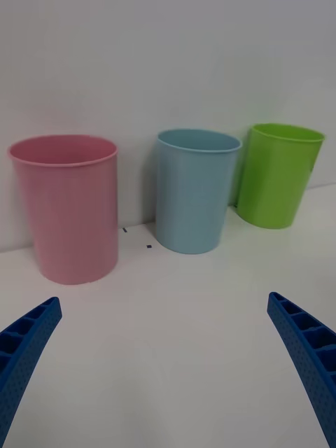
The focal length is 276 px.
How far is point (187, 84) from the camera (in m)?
0.557
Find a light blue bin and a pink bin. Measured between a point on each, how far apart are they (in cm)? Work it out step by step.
Light blue bin: at (195, 193), depth ≈ 50.8 cm
Pink bin: at (66, 210), depth ≈ 41.0 cm
Gap across the image ≈ 20.6 cm
Depth gap = 50.8 - 41.0 = 9.8 cm
Distance = √(gap across the image² + depth gap²) = √(20.6² + 9.8²) = 22.8 cm
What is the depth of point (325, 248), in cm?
62.7
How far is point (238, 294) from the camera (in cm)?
48.8
